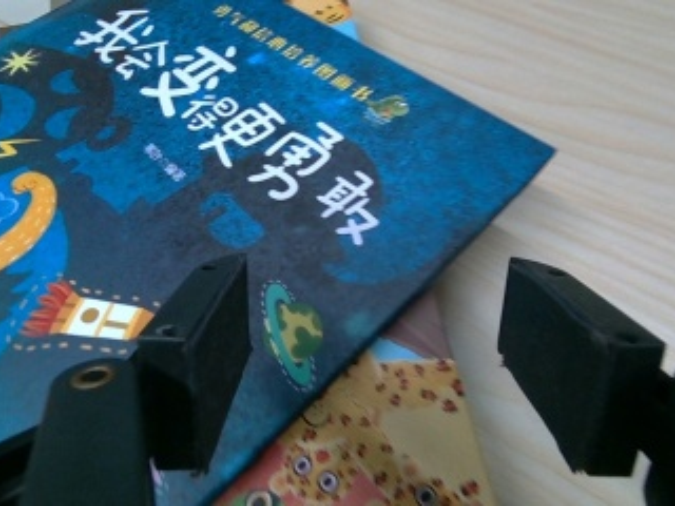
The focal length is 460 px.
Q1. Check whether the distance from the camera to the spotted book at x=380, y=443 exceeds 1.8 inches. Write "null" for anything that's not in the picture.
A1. yes

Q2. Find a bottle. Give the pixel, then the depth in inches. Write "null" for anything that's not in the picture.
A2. null

